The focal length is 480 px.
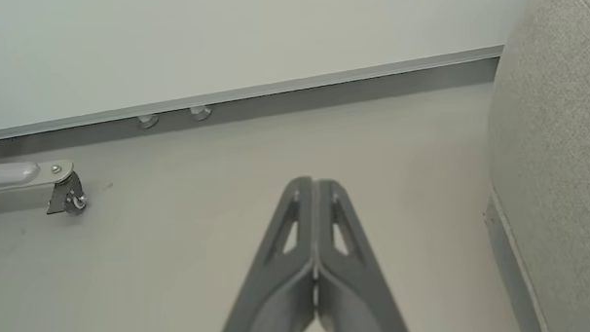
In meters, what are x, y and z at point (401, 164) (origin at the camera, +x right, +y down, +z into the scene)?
(0.151, -0.002, 0.679)

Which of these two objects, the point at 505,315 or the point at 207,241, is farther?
the point at 207,241

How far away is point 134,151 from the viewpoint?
0.840m

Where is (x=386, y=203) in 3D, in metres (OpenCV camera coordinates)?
(0.121, 0.051, 0.639)

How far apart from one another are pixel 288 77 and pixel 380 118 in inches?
6.20

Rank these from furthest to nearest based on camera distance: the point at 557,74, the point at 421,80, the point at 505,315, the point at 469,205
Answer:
the point at 421,80 → the point at 469,205 → the point at 505,315 → the point at 557,74

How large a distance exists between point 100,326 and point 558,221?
0.540 metres

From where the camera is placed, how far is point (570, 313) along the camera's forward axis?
0.312m

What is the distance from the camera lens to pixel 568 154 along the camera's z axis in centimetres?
29.9

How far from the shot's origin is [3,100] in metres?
0.786

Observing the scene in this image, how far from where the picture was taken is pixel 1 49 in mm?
713

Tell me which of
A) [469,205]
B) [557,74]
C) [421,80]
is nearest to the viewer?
[557,74]

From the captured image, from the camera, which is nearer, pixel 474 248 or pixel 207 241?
pixel 474 248

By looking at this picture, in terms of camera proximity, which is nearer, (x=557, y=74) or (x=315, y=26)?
(x=557, y=74)

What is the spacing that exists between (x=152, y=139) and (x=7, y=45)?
0.865 feet

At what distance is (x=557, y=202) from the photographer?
12.32 inches

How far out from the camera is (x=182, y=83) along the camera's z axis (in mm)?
755

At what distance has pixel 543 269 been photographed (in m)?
0.355

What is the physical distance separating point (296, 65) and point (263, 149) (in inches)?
5.64

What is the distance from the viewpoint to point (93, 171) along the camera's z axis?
2.714 ft

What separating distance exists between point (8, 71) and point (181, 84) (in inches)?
10.70

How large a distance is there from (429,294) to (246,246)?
0.792ft

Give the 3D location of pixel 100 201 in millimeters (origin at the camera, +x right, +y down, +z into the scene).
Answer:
(-311, 57, 770)
